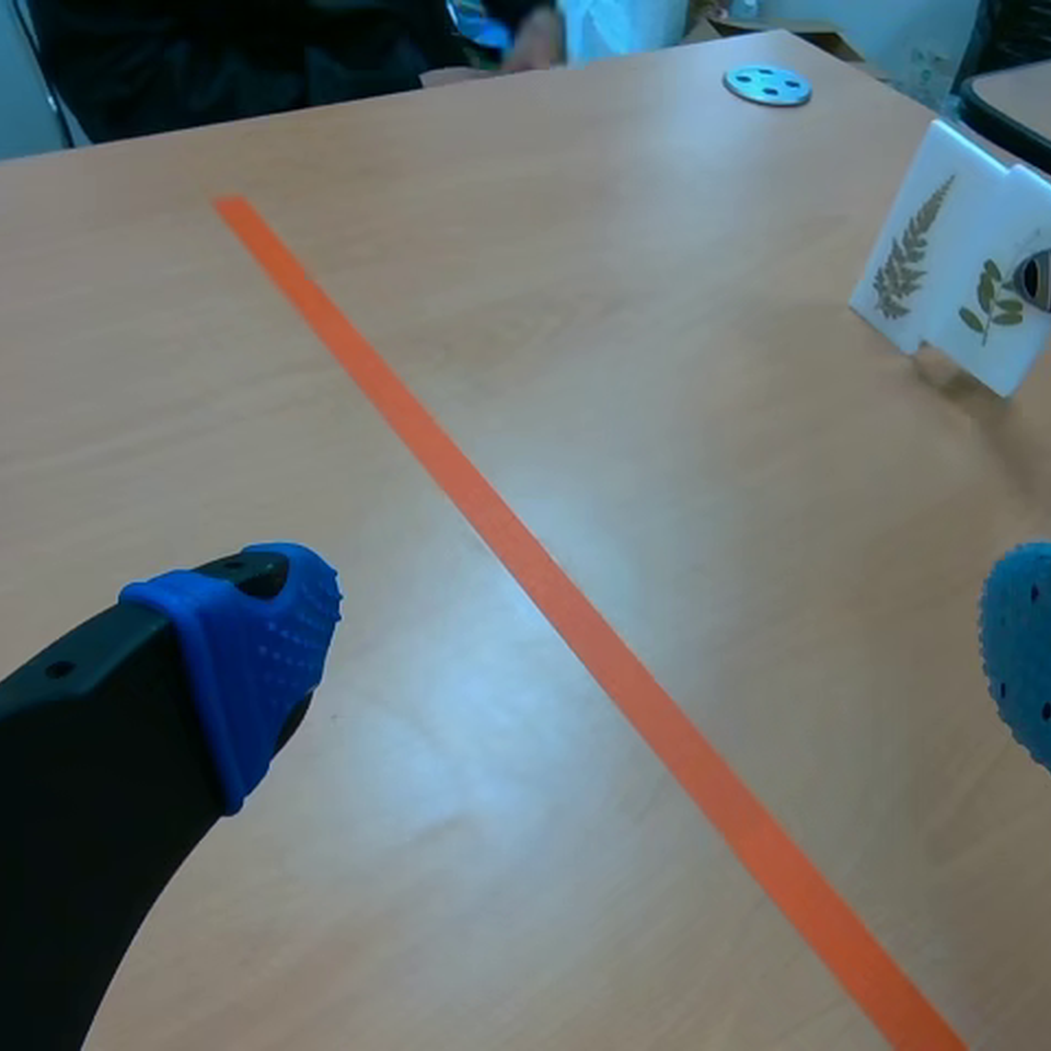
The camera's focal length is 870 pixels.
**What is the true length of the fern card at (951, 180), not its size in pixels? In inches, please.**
4.1

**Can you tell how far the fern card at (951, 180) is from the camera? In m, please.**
0.422

